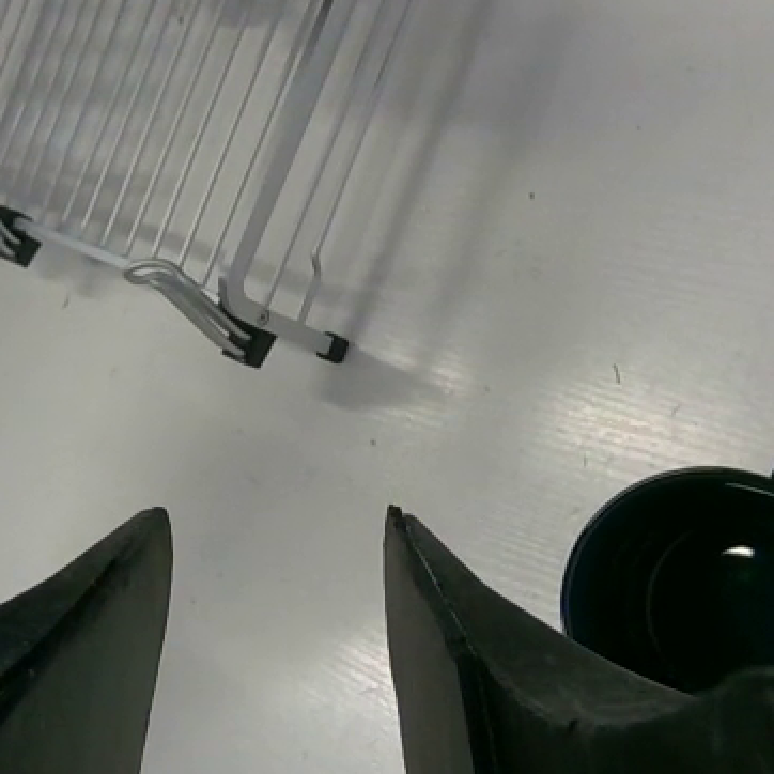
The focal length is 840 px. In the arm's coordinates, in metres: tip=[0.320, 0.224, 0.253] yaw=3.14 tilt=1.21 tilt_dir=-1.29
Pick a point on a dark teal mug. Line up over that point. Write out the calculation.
Dark teal mug: pixel (725, 593)
Spot straight below the gripper: (592, 581)
Gap right in the image ~ 0.029 m
Gap up in the image ~ -0.002 m
Image right, in the arm's axes = (cos(yaw), sin(yaw)) = (cos(3.14), sin(3.14)) = (-1.000, 0.002)
Image up, in the arm's axes = (-sin(yaw), cos(yaw)) = (-0.002, -1.000)
Move = gap right * image right + gap up * image up = 0.029 * (-1.000, 0.002) + (-0.002) * (-0.002, -1.000) = (-0.029, 0.002) m
Goal = tip + move = (0.320, 0.224) + (-0.029, 0.002) = (0.291, 0.226) m
Length of the move = sqrt((-0.029)**2 + 0.002**2) = 0.029 m
Already lined up (within 0.02 m)? 0.029 >= 0.02, so no
